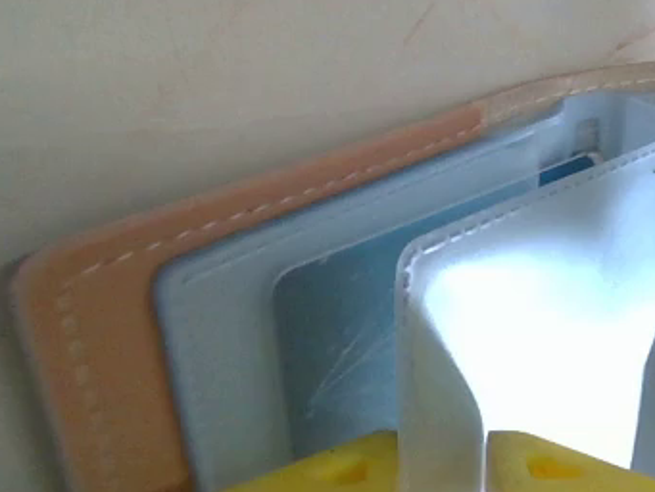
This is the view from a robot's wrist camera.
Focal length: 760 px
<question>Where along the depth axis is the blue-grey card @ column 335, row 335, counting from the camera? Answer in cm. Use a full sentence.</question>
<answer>The range from the camera to the blue-grey card @ column 335, row 335 is 9.7 cm.</answer>
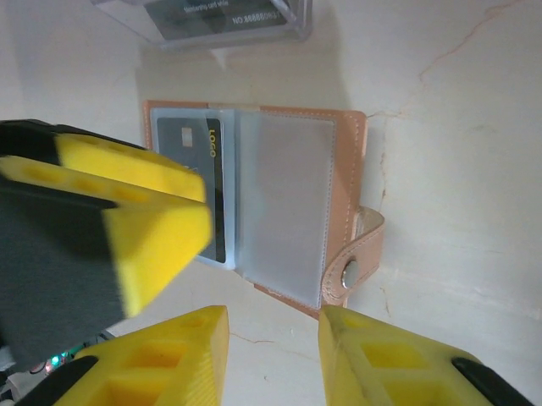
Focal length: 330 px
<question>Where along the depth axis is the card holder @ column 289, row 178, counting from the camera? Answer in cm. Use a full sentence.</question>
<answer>The range from the camera to the card holder @ column 289, row 178 is 16.0 cm.</answer>
